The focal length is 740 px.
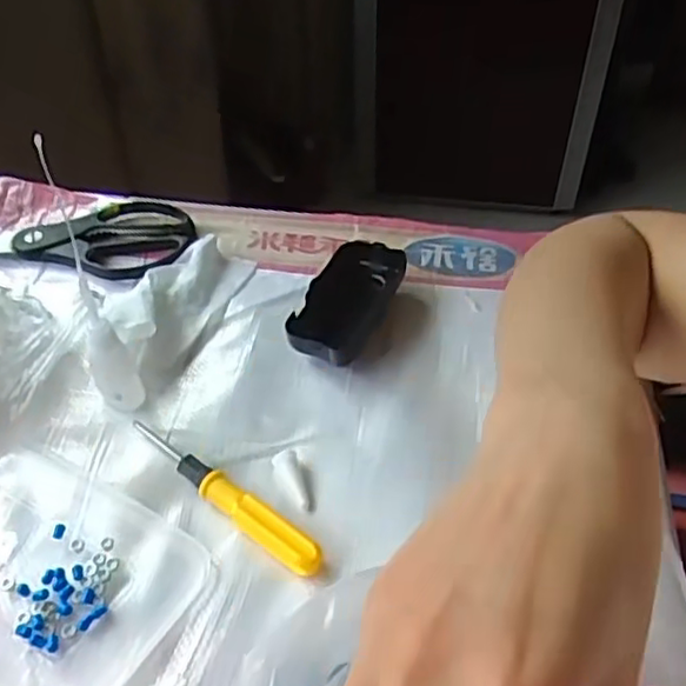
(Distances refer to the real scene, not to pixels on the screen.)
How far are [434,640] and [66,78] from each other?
1623 mm

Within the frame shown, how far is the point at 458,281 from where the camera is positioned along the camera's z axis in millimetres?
556

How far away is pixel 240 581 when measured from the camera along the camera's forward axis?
382 mm

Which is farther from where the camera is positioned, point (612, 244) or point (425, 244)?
point (425, 244)

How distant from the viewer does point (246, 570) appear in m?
0.385

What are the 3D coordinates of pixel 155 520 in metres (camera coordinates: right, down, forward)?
(-0.102, 0.097, 0.406)

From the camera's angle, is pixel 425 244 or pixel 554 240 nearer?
pixel 554 240

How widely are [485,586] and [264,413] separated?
28.8 cm

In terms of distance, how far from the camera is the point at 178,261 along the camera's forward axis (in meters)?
0.561

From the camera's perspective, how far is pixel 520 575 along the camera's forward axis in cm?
18.9

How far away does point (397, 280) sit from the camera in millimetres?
546

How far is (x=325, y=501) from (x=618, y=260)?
0.670ft

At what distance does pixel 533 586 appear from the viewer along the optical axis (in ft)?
0.610

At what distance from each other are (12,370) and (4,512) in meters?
0.085

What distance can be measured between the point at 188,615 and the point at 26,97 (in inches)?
58.20

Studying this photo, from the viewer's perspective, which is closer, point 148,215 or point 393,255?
point 393,255

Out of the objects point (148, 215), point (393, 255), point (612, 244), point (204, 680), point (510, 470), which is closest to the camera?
point (510, 470)

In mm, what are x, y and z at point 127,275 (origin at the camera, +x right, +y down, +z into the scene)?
(-159, -50, 554)

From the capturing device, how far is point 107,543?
1.281ft

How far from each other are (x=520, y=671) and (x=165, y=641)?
0.781 feet

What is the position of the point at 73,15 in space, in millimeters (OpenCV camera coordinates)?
(-500, -607, 1399)

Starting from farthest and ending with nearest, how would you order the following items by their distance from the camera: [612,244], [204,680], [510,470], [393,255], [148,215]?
[148,215], [393,255], [612,244], [204,680], [510,470]

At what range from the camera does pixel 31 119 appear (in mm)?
1623
